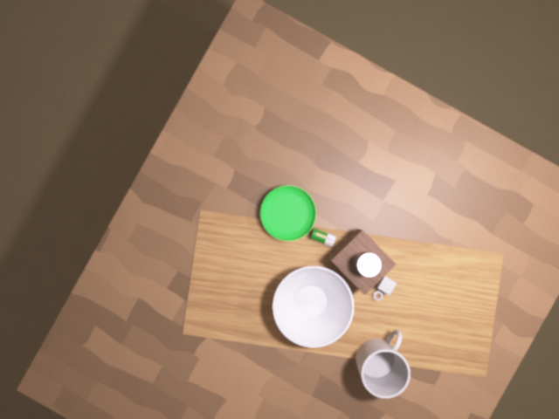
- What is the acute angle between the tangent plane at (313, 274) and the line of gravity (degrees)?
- 37°
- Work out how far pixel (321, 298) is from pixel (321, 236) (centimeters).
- 14 centimeters
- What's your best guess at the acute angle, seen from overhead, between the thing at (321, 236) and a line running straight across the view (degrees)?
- 21°
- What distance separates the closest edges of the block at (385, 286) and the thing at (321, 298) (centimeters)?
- 7 centimeters
